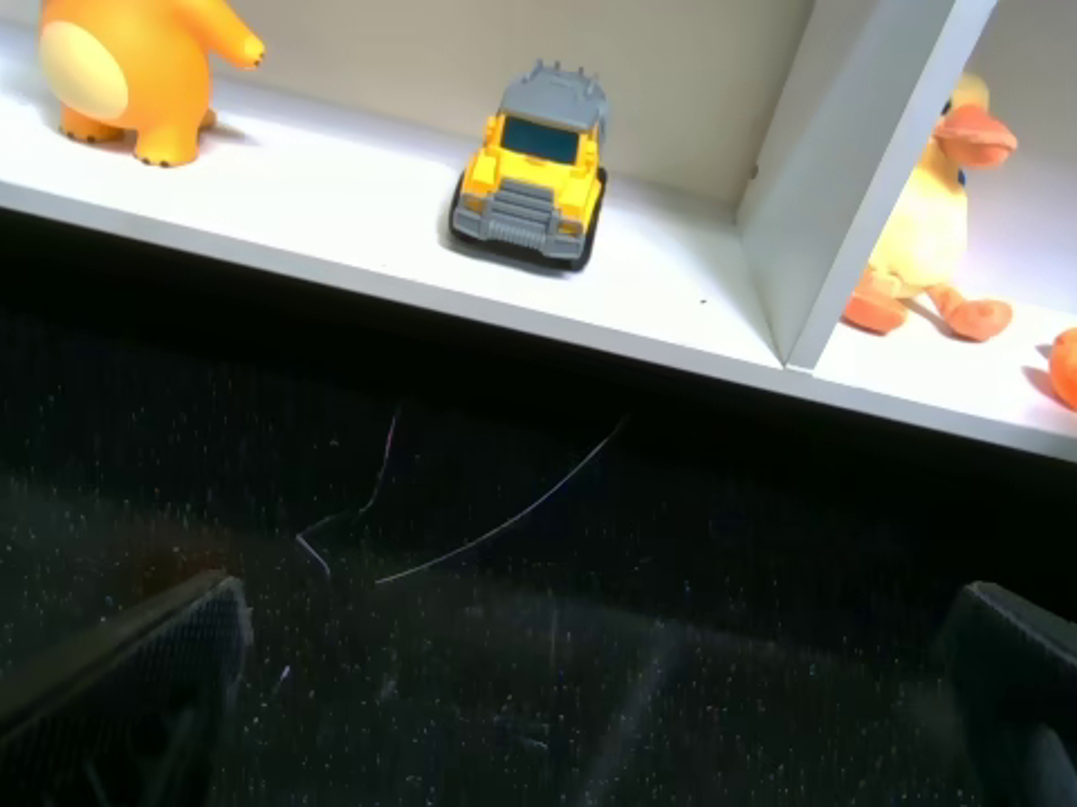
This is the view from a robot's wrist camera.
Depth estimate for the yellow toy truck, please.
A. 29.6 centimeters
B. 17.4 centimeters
A

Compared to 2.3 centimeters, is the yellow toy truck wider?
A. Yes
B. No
A

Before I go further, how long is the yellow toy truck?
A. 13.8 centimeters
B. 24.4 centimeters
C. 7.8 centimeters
C

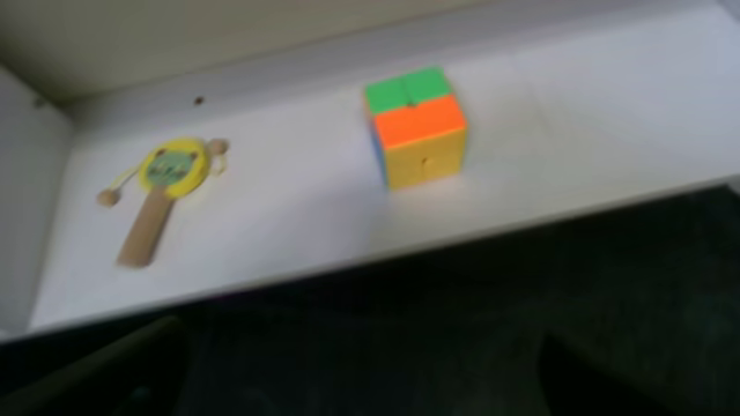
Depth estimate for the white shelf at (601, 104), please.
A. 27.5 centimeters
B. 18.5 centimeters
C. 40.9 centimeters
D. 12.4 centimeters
A

